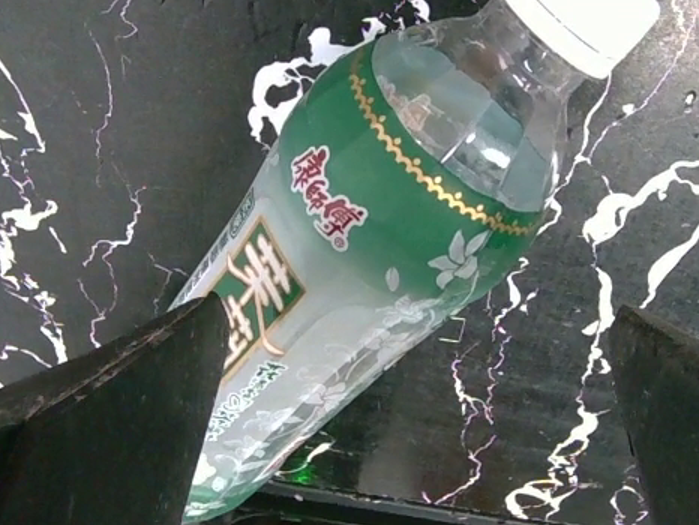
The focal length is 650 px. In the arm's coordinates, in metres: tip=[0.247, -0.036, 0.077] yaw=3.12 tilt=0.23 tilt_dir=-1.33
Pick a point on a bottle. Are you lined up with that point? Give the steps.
Bottle: at (384, 224)
Going straight down, the gripper lands at: (414, 312)
Gap right in the picture ≈ -0.005 m
Gap up in the picture ≈ 0.028 m
Picture right, in the arm's axes = (cos(yaw), sin(yaw)) = (cos(3.12), sin(3.12)) = (-1.000, 0.022)
Picture up, in the arm's axes = (-sin(yaw), cos(yaw)) = (-0.022, -1.000)
Move = gap right × picture right + gap up × picture up = -0.005 × (-1.000, 0.022) + 0.028 × (-0.022, -1.000) = (0.004, -0.028) m
New position = tip + move = (0.247, -0.036) + (0.004, -0.028) = (0.251, -0.064) m
Length of the move = √(0.004² + (-0.028)²) = 0.028 m
Lined up (within 0.02 m)? 0.028 ≥ 0.02, so no
